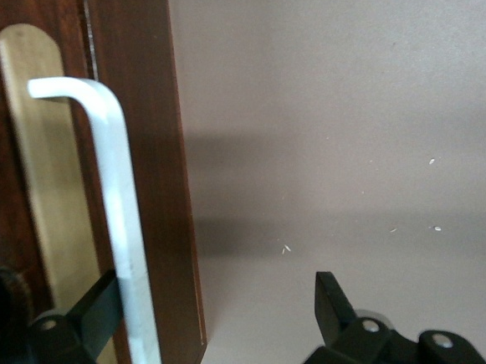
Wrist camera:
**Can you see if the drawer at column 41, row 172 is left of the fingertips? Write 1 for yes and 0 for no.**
1

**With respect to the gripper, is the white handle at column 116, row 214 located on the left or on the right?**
left

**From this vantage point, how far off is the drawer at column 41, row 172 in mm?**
128

